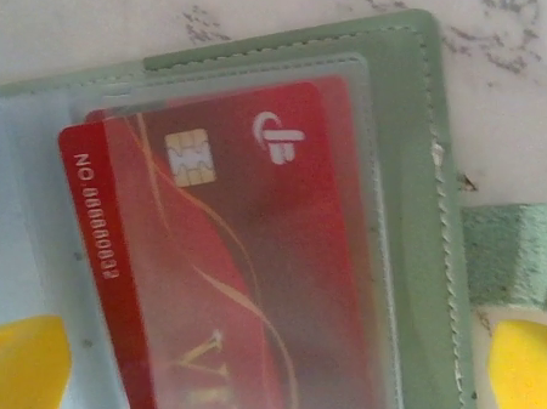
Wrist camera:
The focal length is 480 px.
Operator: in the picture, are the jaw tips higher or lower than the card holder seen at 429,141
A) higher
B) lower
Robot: B) lower
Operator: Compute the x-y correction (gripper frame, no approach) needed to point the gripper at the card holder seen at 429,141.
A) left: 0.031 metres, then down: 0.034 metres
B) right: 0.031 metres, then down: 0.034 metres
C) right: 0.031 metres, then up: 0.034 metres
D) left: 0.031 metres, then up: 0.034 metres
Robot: C) right: 0.031 metres, then up: 0.034 metres
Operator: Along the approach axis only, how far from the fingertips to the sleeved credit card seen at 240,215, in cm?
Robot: 1.3 centimetres
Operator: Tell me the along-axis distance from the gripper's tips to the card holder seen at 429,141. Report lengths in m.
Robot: 0.021 metres
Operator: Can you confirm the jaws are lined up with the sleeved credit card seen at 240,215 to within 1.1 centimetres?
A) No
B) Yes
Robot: A) No
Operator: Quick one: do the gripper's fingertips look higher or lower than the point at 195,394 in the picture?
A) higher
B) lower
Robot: A) higher
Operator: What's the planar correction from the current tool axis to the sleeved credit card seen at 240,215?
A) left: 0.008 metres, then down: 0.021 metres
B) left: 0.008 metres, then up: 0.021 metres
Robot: B) left: 0.008 metres, then up: 0.021 metres
